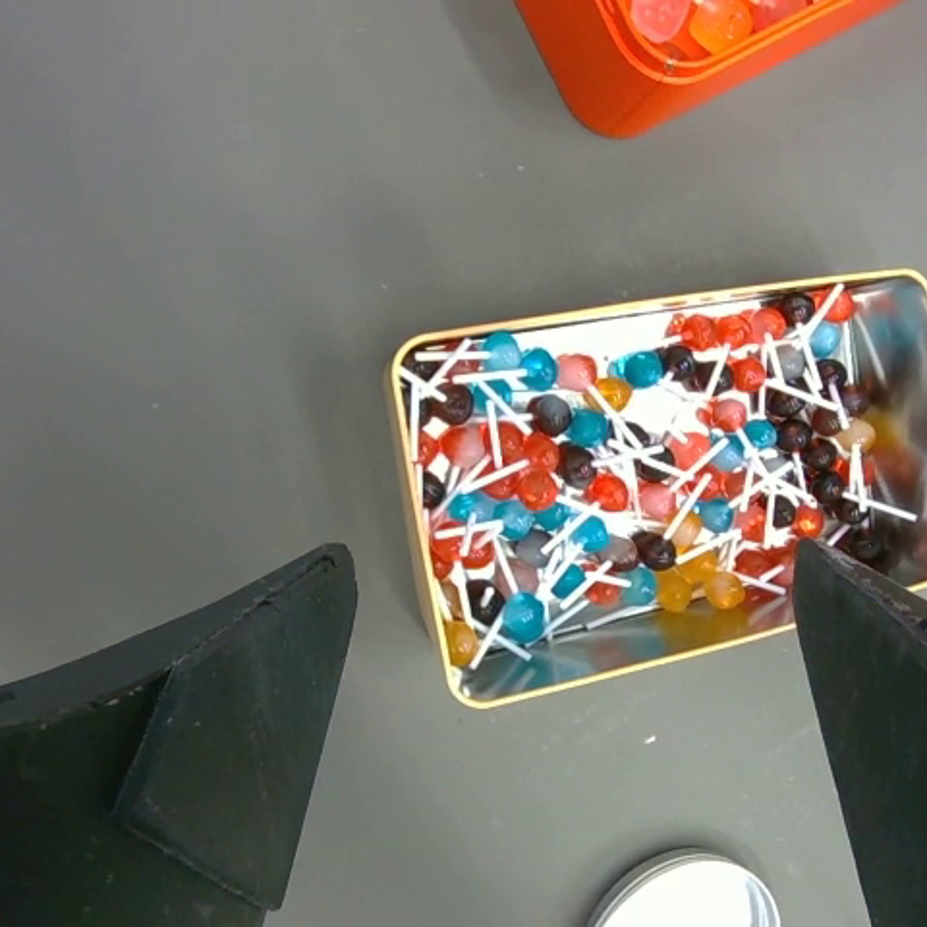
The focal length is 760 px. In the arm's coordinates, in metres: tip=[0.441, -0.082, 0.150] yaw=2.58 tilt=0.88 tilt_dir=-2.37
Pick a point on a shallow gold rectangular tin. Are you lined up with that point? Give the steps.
Shallow gold rectangular tin: at (897, 323)
Going straight down, the gripper lands at: (485, 512)
Gap right in the image ≈ 0.152 m
Gap up in the image ≈ 0.068 m
Image right, in the arm's axes = (cos(yaw), sin(yaw)) = (cos(2.58), sin(2.58)) = (-0.846, 0.533)
Image up, in the arm's axes = (-sin(yaw), cos(yaw)) = (-0.533, -0.846)
Move = gap right × image right + gap up × image up = 0.152 × (-0.846, 0.533) + 0.068 × (-0.533, -0.846) = (-0.165, 0.023) m
New position = tip + move = (0.441, -0.082) + (-0.165, 0.023) = (0.276, -0.059) m
Length of the move = √((-0.165)² + 0.023²) = 0.167 m
Lined up (within 0.02 m)? 0.167 ≥ 0.02, so no
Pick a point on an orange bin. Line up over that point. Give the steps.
Orange bin: at (622, 85)
Going straight down, the gripper lands at: (485, 512)
Gap right in the image ≈ 0.041 m
Gap up in the image ≈ 0.137 m
Image right, in the arm's axes = (cos(yaw), sin(yaw)) = (cos(2.58), sin(2.58)) = (-0.846, 0.533)
Image up, in the arm's axes = (-sin(yaw), cos(yaw)) = (-0.533, -0.846)
Move = gap right × image right + gap up × image up = 0.041 × (-0.846, 0.533) + 0.137 × (-0.533, -0.846) = (-0.108, -0.094) m
New position = tip + move = (0.441, -0.082) + (-0.108, -0.094) = (0.333, -0.176) m
Length of the move = √((-0.108)² + (-0.094)²) = 0.143 m
Lined up before moving (within 0.02 m)? 0.143 ≥ 0.02, so no
